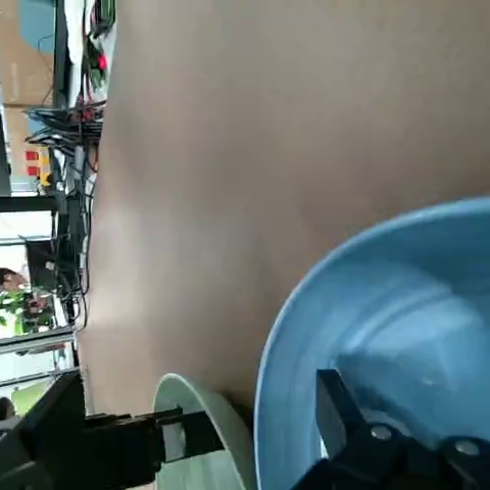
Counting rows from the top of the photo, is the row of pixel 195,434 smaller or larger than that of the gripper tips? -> Larger
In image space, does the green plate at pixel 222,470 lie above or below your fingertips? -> Below
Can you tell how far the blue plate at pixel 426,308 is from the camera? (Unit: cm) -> 11.4 centimeters
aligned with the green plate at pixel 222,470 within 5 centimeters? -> No
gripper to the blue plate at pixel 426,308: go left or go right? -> Right
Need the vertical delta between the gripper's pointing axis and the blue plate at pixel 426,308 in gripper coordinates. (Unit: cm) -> Up 4.1 centimeters
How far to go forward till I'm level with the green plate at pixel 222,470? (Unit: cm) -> 7.7 centimeters
